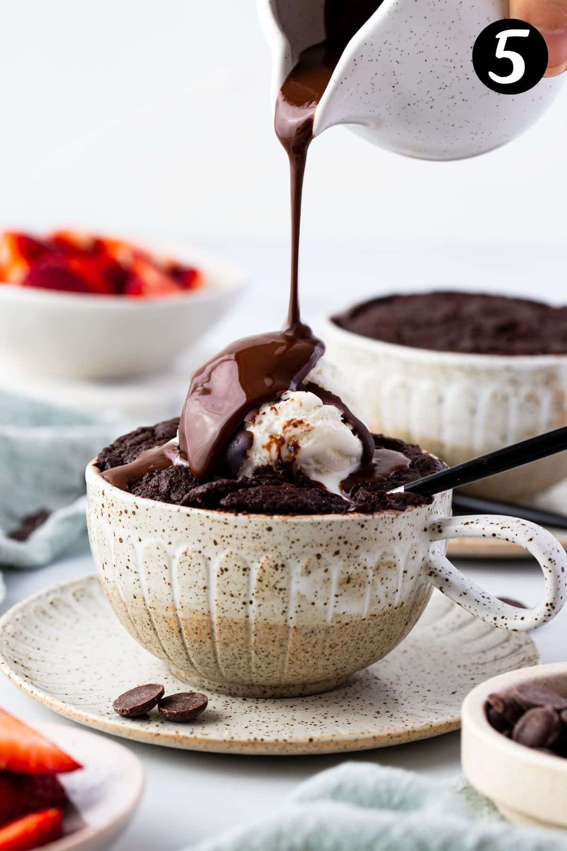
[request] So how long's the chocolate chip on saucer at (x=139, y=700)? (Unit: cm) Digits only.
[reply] 1.7
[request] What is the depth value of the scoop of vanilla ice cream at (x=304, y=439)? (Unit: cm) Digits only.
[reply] 53.6
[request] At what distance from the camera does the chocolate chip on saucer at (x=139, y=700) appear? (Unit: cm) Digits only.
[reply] 51.9
